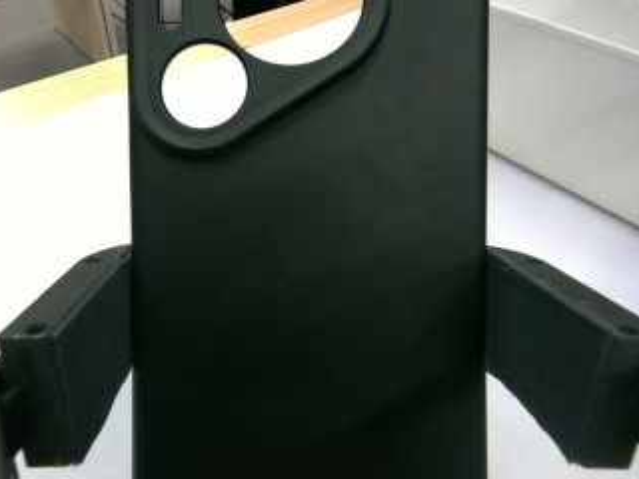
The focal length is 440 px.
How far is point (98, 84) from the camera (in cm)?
39.5
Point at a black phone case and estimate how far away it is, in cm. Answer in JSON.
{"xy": [308, 204], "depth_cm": 8.4}
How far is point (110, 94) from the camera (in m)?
0.384
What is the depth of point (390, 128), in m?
0.084
